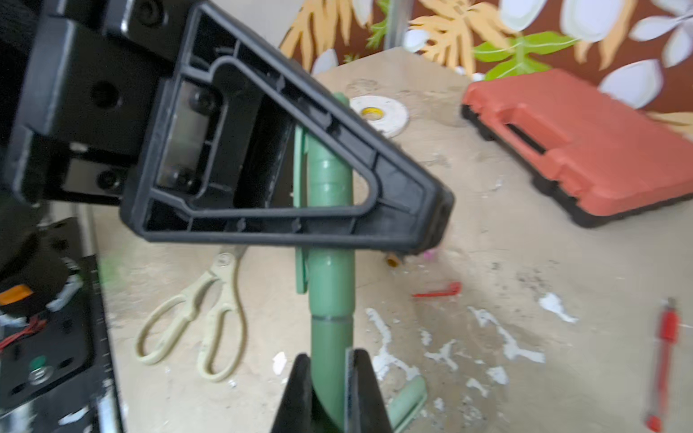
- the spot at x=489, y=38 z distance from camera (mm): 617
- lens-to-pen seen at x=328, y=340 distance (mm): 81
- camera-to-spot at x=173, y=168 distance (mm): 82
- farthest of the spot at x=311, y=384 and the spot at x=648, y=100: spot at x=648, y=100
- the green cap seen at x=328, y=277 distance from viewpoint (mm): 80
